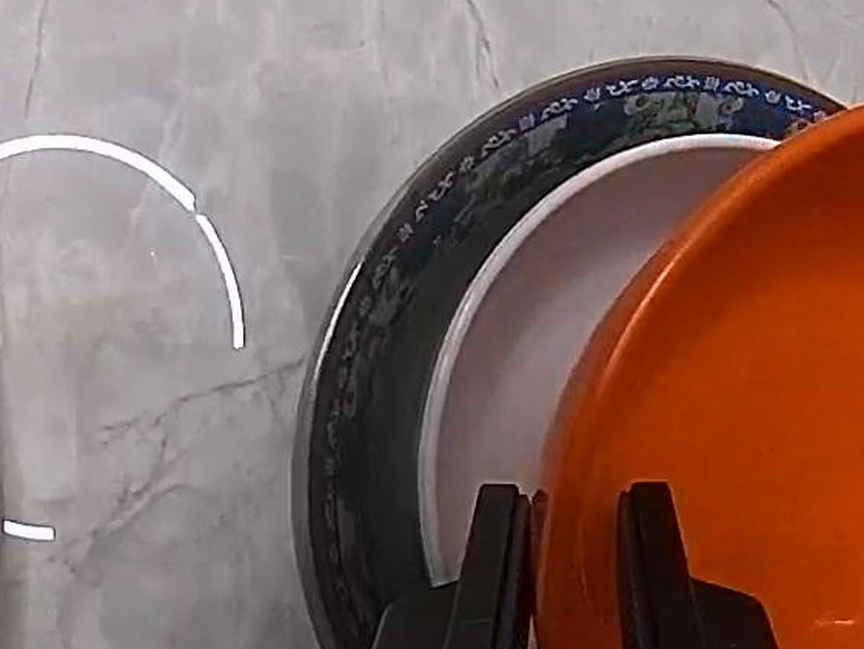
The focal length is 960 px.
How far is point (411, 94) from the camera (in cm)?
20.3
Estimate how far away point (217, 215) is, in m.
0.184
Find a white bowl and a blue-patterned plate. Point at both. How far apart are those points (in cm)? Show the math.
White bowl: at (562, 264), depth ≈ 14.0 cm
Blue-patterned plate: at (356, 444), depth ≈ 12.9 cm
Offset in the image plane ≈ 3.8 cm
Depth offset = 14.0 - 12.9 = 1.1 cm
Total distance = √(offset in the image plane² + depth offset²) = √(3.8² + 1.1²) = 4.0 cm
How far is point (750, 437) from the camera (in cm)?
13.8
